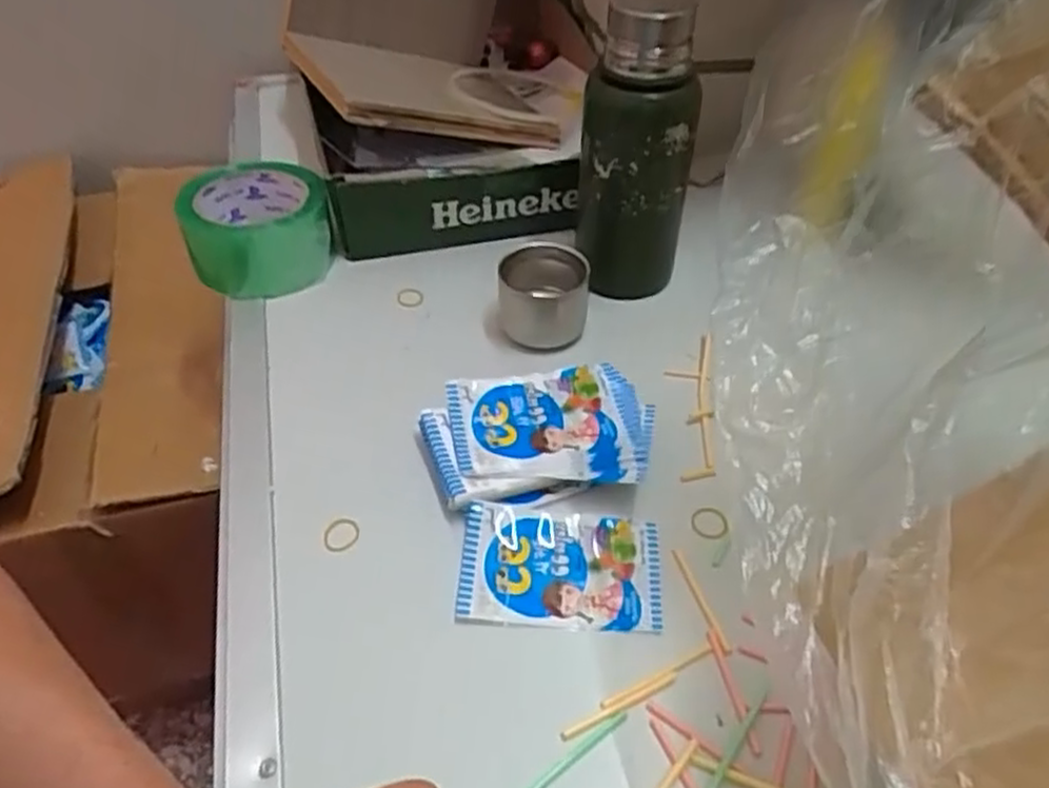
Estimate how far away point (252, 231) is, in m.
0.559
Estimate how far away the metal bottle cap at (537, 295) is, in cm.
53.8
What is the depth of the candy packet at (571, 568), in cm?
41.0
